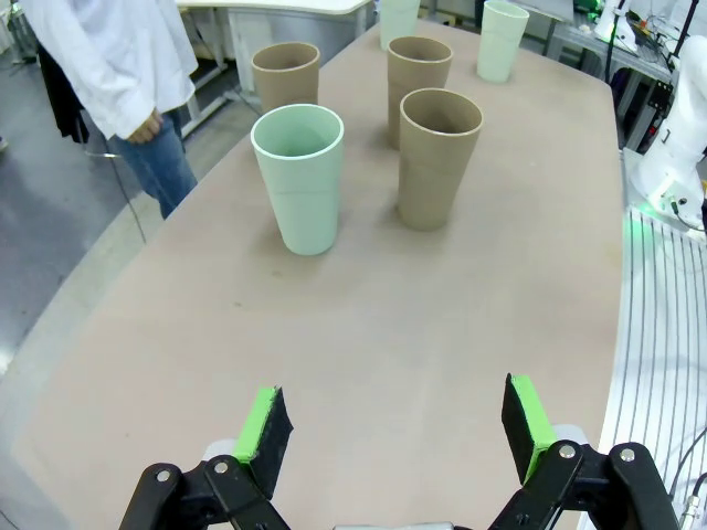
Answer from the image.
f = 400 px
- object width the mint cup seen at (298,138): 7 cm
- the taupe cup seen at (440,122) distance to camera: 44 cm
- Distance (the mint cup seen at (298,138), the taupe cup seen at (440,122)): 17 cm
